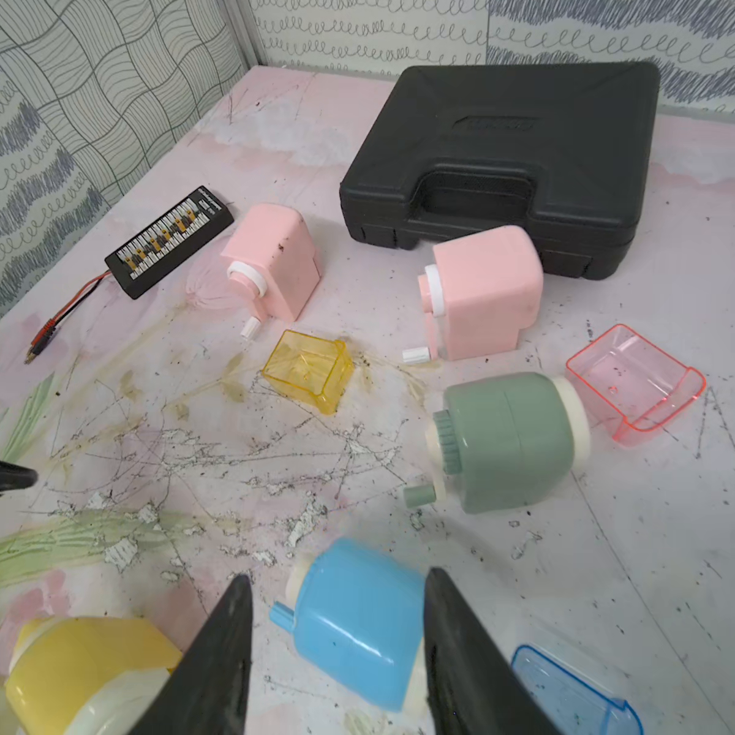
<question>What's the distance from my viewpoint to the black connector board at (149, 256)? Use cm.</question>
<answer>46.1 cm.</answer>
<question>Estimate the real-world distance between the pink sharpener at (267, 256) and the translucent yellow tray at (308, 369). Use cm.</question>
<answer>8.9 cm.</answer>
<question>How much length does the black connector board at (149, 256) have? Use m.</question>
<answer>0.141 m.</answer>
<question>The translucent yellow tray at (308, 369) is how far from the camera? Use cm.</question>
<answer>32.6 cm.</answer>
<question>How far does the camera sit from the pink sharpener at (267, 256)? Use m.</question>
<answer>0.327 m.</answer>
